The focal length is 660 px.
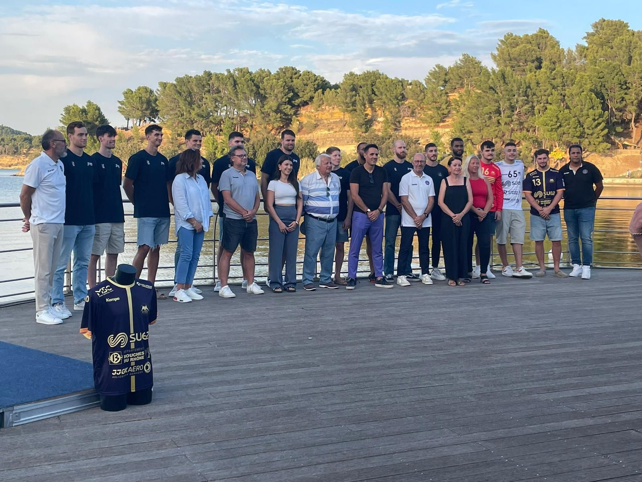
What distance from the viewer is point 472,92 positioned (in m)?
74.9

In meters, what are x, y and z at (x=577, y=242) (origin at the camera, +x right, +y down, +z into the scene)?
(3.14, 0.01, 8.15)

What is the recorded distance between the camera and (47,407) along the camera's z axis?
3225mm

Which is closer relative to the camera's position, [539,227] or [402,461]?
[402,461]

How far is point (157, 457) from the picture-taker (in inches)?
110

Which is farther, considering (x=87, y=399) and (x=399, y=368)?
(x=399, y=368)

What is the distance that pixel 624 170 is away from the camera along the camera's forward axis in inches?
2359

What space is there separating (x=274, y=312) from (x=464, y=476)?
3425 mm

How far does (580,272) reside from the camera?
815 centimetres

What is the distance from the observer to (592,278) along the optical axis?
320 inches

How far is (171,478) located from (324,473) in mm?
603

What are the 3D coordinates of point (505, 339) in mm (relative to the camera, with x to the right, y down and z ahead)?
(1385, 740, 4992)

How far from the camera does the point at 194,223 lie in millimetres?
6297

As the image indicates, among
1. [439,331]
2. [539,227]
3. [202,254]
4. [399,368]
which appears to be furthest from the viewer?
[202,254]

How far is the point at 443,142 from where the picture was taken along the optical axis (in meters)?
75.4

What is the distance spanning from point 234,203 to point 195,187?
16.6 inches

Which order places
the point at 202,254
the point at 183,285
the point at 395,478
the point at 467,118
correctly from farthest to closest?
1. the point at 467,118
2. the point at 202,254
3. the point at 183,285
4. the point at 395,478

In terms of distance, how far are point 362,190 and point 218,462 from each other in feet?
15.6

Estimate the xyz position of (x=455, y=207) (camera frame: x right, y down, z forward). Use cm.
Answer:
(149, -38, 738)

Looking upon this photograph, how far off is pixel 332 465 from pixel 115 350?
1.32 metres

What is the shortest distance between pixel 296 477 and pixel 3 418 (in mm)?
1462

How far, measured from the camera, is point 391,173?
24.9 ft

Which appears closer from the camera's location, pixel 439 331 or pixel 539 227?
pixel 439 331
